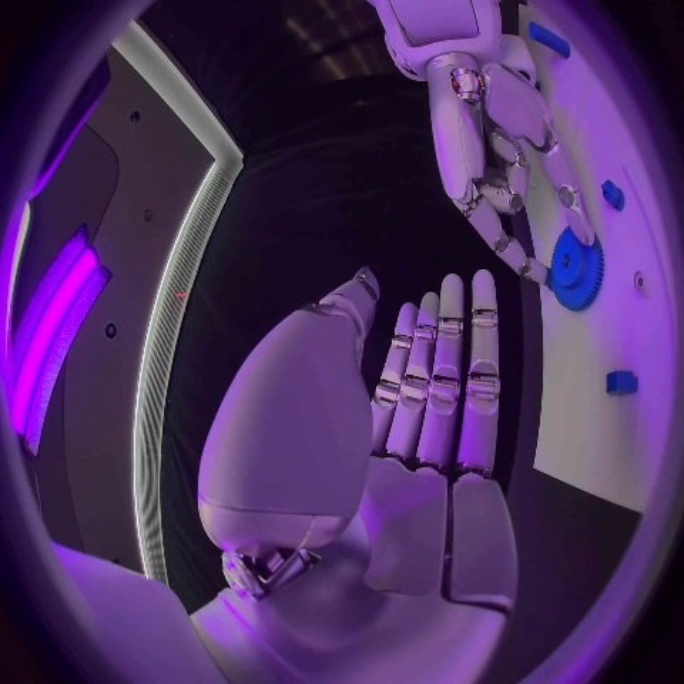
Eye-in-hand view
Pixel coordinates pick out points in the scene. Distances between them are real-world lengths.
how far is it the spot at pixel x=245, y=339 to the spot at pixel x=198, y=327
Best guess: 0.434 metres.
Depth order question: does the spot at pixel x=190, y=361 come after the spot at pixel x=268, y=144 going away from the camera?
No.
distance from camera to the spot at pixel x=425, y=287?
Its depth is about 0.606 metres.
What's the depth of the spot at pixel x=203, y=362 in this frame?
I'd estimate 0.848 metres.
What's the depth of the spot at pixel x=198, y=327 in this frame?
Close to 0.929 metres.
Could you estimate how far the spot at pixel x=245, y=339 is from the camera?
Looks like 0.783 metres.
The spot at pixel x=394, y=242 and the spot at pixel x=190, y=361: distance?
roughly 1.137 metres
